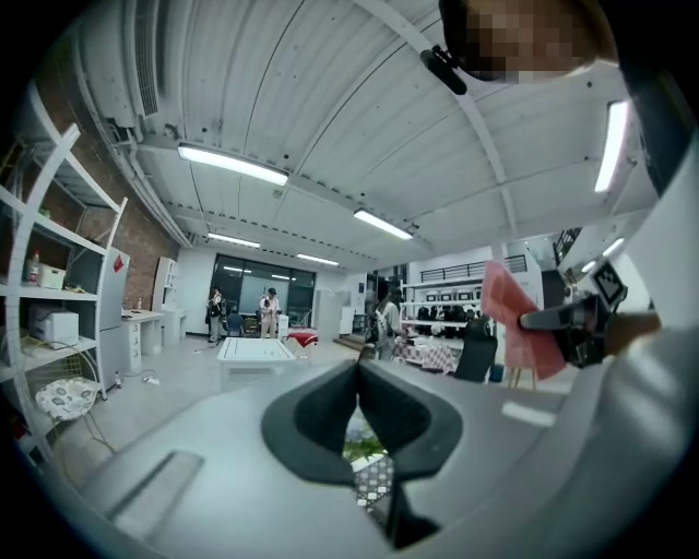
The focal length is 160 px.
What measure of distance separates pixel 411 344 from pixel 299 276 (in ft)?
14.257

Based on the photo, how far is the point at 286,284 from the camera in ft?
17.128

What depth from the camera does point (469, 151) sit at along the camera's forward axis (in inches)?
51.70

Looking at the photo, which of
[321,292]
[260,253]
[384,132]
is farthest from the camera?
[321,292]

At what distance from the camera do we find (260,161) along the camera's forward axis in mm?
1622

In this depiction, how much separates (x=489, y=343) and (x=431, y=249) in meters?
3.209

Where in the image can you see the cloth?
[511,322]

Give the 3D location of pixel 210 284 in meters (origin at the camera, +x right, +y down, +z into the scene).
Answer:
(-4.270, 0.186, 3.925)

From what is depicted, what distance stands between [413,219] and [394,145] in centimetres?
157.0

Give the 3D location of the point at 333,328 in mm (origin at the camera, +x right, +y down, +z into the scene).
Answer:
(-749, 1773, 5633)

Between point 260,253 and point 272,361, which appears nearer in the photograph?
point 272,361

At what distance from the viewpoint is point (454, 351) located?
8.586 ft

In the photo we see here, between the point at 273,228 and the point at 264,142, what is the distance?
2280mm

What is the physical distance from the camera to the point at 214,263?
13.201ft

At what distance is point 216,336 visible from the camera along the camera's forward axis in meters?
3.621

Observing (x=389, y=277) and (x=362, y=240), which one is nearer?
(x=362, y=240)

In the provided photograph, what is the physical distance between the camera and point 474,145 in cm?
122.5

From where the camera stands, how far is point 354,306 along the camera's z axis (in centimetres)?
611.7
